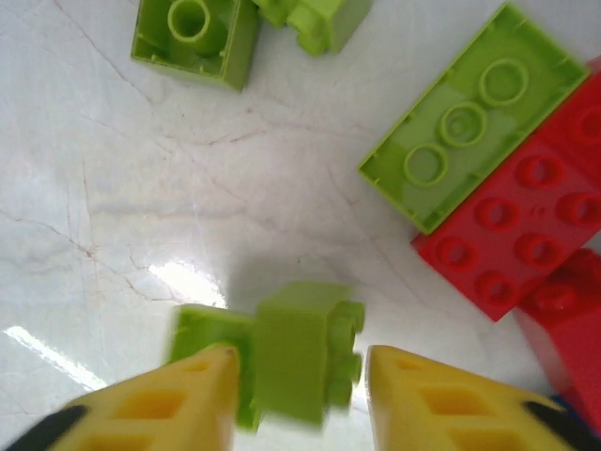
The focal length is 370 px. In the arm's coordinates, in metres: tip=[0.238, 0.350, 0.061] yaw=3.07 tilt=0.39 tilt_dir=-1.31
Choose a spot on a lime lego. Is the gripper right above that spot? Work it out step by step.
Lime lego: pixel (300, 343)
Where the gripper would land: (302, 364)
Error right in the picture ≈ 0.000 m
Error up in the picture ≈ 0.005 m
Picture right, in the arm's axes = (cos(yaw), sin(yaw)) = (cos(3.07), sin(3.07)) = (-0.997, 0.072)
Picture up, in the arm's axes = (-sin(yaw), cos(yaw)) = (-0.072, -0.997)
Move = error right × picture right + error up × picture up = 0.000 × (-0.997, 0.072) + 0.005 × (-0.072, -0.997) = (0.000, -0.005) m
New position = tip + move = (0.238, 0.350) + (0.000, -0.005) = (0.238, 0.345) m
Distance to move = √(0.000² + (-0.005)²) = 0.005 m
Lined up (within 0.02 m)? 0.005 < 0.02, so yes
